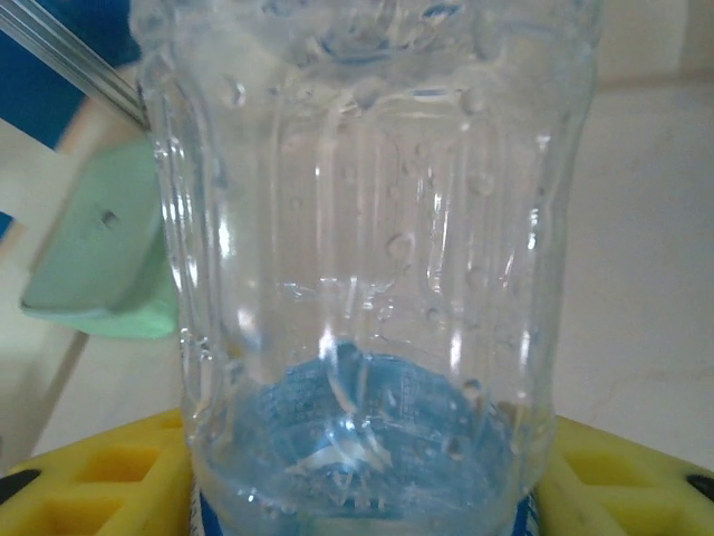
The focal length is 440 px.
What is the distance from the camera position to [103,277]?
0.488m

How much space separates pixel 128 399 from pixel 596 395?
49.3cm

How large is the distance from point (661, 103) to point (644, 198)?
0.306ft

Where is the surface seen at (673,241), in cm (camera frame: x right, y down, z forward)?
(23.5, -1.9, 32.0)

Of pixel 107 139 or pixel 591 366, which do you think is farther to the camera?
pixel 107 139

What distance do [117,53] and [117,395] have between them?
457 mm

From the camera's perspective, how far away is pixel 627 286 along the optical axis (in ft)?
1.055

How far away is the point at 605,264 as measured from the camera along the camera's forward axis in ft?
1.101

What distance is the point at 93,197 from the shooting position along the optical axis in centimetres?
58.4

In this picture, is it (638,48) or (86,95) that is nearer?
(638,48)

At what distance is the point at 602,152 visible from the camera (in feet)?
1.224

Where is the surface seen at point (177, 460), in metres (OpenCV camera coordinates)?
(-0.029, 0.031, 0.071)

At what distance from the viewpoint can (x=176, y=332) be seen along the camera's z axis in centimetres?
52.9

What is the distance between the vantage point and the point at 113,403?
0.529 meters

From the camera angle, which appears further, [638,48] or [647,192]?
[638,48]

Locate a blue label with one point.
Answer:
[385, 408]

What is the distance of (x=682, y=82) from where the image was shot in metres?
0.373

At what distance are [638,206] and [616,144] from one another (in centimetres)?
6.4
